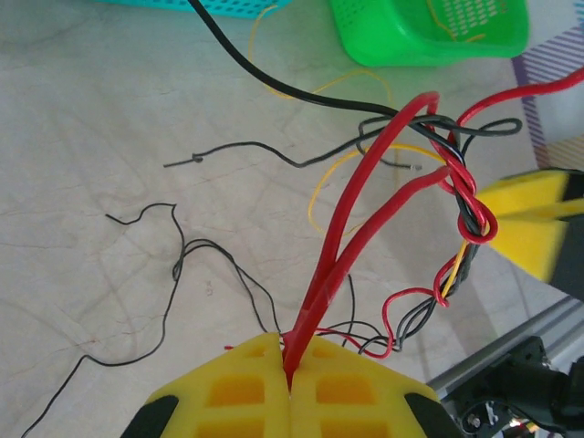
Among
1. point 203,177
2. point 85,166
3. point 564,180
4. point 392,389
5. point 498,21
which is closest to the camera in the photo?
point 392,389

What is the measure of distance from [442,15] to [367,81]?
0.187 metres

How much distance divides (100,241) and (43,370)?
90 mm

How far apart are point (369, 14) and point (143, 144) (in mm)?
241

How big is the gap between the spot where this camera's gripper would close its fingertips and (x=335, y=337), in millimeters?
269

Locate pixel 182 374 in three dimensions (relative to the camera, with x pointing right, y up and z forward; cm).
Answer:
(-8.0, -11.8, 27.2)

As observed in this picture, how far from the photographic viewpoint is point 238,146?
12.75 inches

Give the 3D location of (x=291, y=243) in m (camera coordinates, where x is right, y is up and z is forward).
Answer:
(0.004, -0.022, 0.337)

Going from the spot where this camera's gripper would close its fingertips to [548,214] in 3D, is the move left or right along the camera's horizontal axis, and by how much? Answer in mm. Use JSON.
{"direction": "right", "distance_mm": 140}

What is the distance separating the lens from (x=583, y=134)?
602 mm

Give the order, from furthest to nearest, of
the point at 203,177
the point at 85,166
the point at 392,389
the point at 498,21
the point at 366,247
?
the point at 498,21, the point at 366,247, the point at 203,177, the point at 85,166, the point at 392,389

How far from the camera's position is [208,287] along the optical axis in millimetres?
292

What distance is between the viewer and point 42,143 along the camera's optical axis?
248 mm

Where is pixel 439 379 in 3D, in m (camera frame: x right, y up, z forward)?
(0.176, -0.183, 0.409)

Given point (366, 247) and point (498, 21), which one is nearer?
point (366, 247)

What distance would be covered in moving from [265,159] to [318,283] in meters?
0.271

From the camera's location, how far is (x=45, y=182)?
9.68 inches

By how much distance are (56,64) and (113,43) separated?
0.047 meters

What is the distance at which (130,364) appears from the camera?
25.6 centimetres

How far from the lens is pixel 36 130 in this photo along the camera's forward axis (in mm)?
247

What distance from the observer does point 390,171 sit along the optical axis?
16.39 inches

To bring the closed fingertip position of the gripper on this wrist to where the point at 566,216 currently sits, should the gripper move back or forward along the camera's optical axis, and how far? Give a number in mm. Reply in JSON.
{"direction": "forward", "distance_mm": 88}

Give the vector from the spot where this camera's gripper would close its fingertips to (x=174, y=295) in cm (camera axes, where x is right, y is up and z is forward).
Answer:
(-8.8, -2.3, 18.5)

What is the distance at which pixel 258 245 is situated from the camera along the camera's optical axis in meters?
0.319

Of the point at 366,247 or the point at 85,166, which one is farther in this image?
the point at 366,247

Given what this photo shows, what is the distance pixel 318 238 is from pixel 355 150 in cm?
11.3

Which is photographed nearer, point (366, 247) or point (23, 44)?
point (23, 44)
